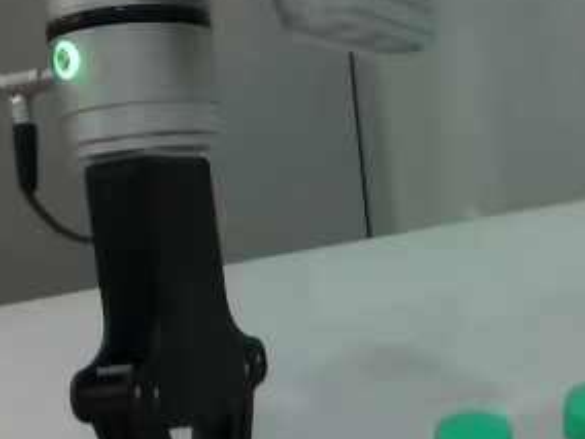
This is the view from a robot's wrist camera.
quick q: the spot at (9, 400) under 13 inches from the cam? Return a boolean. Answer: False
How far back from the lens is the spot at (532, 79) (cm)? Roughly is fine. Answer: Approx. 149 centimetres.
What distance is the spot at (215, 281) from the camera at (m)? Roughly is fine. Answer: Approx. 0.43 metres.
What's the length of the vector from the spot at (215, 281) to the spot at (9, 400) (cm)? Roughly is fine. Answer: Approx. 26 centimetres.
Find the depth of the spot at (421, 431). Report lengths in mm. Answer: Approx. 578 millimetres.
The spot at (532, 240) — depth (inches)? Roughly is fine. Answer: Approx. 31 inches.
